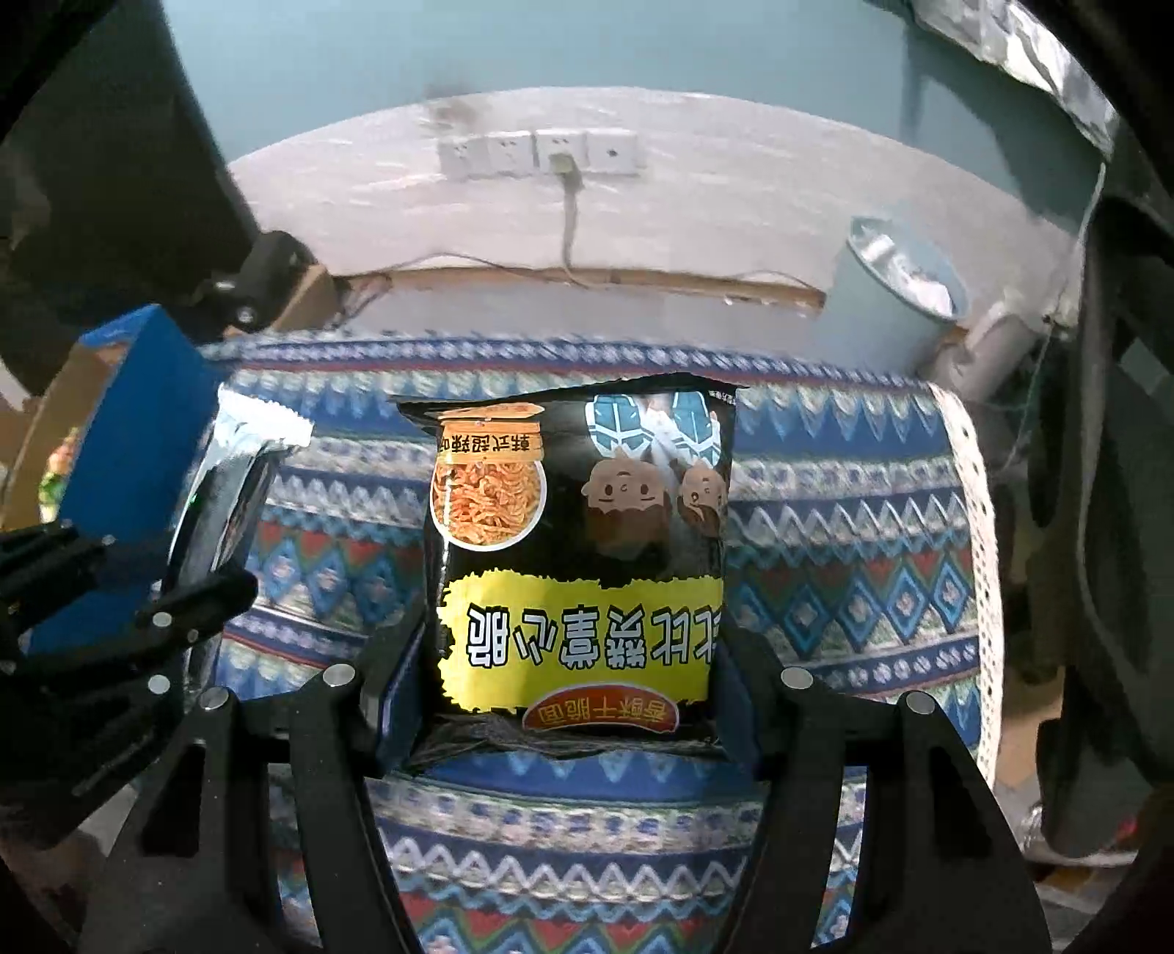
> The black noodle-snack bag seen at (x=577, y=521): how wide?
6.3 centimetres.
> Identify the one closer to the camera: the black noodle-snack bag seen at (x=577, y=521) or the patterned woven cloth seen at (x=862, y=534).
The black noodle-snack bag.
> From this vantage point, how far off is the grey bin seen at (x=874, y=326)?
55.4 centimetres.
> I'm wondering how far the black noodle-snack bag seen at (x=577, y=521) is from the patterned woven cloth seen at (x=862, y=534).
23.8 centimetres.
